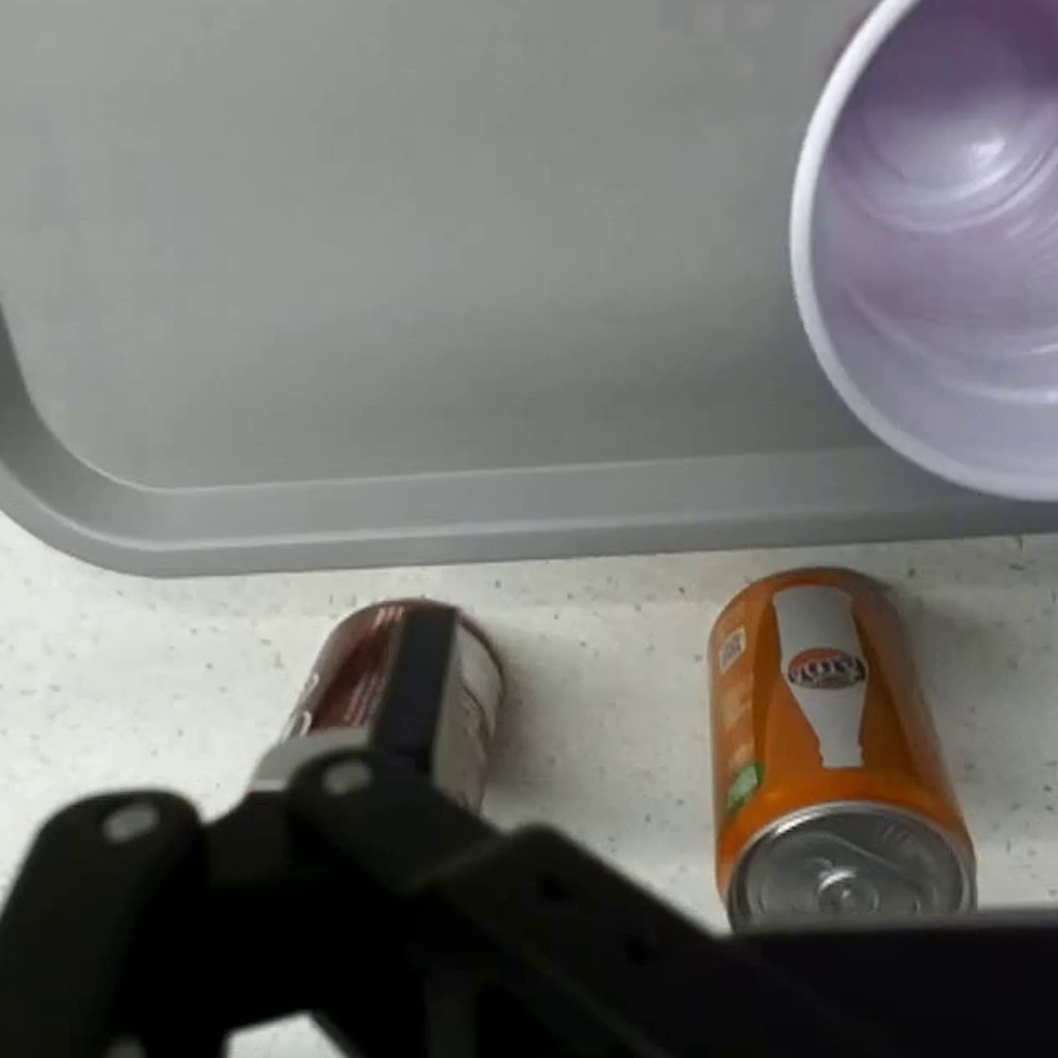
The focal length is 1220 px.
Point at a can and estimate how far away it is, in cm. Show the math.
Pixel: (842, 846)
Endpoints: (714, 751), (937, 741)
Span in the image = sqrt((937 - 714)^2 + (751 - 741)^2) = 223 px
Physical span ≈ 5.1 cm
Depth = focal length * physical span / span in the image = 1220 * 5.1 / 223 = 27.9 cm
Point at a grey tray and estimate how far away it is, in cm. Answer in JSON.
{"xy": [322, 184], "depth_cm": 30.9}
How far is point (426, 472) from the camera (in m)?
0.34
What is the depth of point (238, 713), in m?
0.39
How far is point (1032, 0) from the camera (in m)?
0.26
